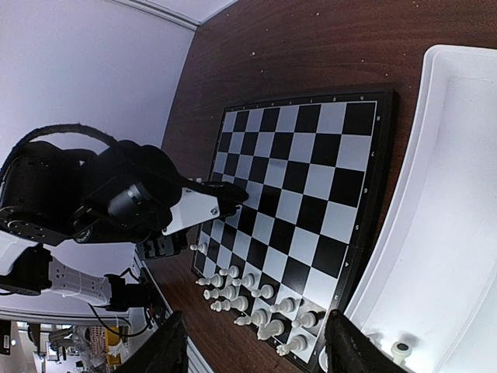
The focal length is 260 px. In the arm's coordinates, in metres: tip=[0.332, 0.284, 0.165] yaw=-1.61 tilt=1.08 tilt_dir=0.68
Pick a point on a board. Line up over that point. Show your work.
Board: at (311, 179)
Where the gripper would land: (399, 286)
Gap right in the picture: about -0.073 m
Gap up in the picture: about 0.107 m
Picture right, in the arm's axes = (cos(yaw), sin(yaw)) = (cos(-1.61), sin(-1.61)) = (-0.039, -0.999)
Picture up, in the arm's axes = (-sin(yaw), cos(yaw)) = (0.999, -0.039)
Move = gap right * picture right + gap up * picture up = -0.073 * (-0.039, -0.999) + 0.107 * (0.999, -0.039) = (0.110, 0.069) m
Goal = tip + move = (0.332, 0.284) + (0.110, 0.069) = (0.442, 0.353) m
Distance to move = sqrt(0.110^2 + 0.069^2) = 0.130 m
Lined up already (within 0.02 m)? 0.130 >= 0.02, so no
